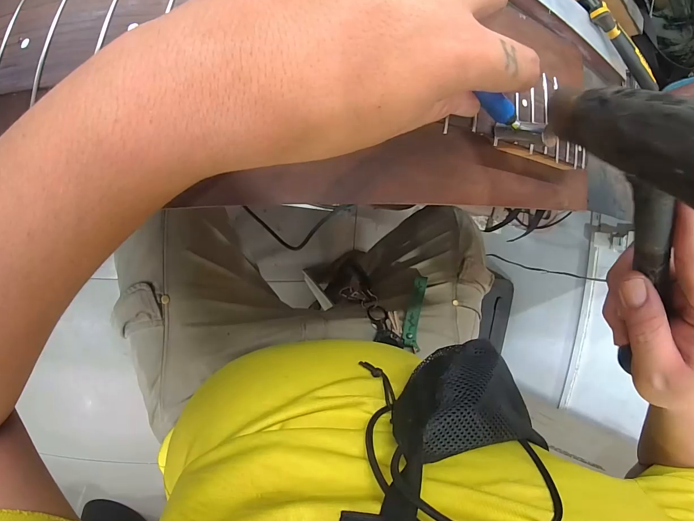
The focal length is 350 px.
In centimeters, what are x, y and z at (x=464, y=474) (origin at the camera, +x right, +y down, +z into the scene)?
(8.0, 15.9, 21.2)

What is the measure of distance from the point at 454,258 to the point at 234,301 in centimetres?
33.7

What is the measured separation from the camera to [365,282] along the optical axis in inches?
20.66

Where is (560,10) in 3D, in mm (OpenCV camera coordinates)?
(197, -250, 229)

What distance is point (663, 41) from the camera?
0.311 meters

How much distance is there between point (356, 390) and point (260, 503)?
0.463 ft

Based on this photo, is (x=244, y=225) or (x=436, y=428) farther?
(x=244, y=225)

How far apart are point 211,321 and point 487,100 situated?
1.116 ft

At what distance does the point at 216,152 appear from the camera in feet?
0.321

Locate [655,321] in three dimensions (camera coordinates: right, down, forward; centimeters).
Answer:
(15.3, 3.2, 12.3)

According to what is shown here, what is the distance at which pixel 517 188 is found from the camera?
0.764 ft

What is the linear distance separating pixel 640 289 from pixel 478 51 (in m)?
0.139

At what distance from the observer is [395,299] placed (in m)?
0.496

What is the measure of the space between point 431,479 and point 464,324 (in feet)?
1.087

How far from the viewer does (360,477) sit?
20.7 cm

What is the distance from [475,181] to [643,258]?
120mm

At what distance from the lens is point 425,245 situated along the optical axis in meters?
0.557

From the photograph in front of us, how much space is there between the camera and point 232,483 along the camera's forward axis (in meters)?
0.190

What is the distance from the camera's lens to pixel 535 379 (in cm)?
87.0
